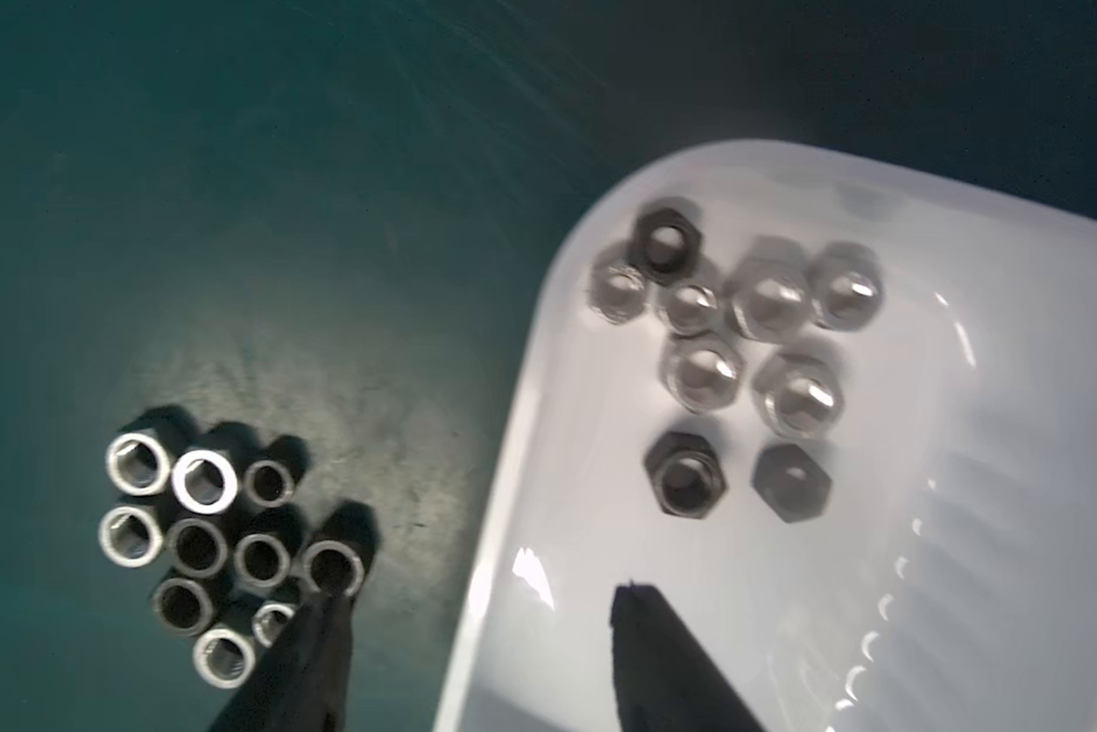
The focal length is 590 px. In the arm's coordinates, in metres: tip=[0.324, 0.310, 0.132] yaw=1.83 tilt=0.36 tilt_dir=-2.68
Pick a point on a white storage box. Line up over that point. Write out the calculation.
White storage box: at (1084, 437)
Spot straight below the gripper: (491, 427)
Offset right in the image ≈ 0.173 m
Offset up in the image ≈ 0.010 m
Image right, in the arm's axes = (cos(yaw), sin(yaw)) = (cos(1.83), sin(1.83)) = (-0.256, 0.967)
Image up, in the arm's axes = (-sin(yaw), cos(yaw)) = (-0.967, -0.256)
Move = offset right × image right + offset up × image up = 0.173 × (-0.256, 0.967) + 0.010 × (-0.967, -0.256) = (-0.054, 0.165) m
Goal = tip + move = (0.324, 0.310) + (-0.054, 0.165) = (0.270, 0.475) m
Length of the move = √((-0.054)² + 0.165²) = 0.174 m
Lined up to begin with (within 0.02 m)? 0.174 ≥ 0.02, so no
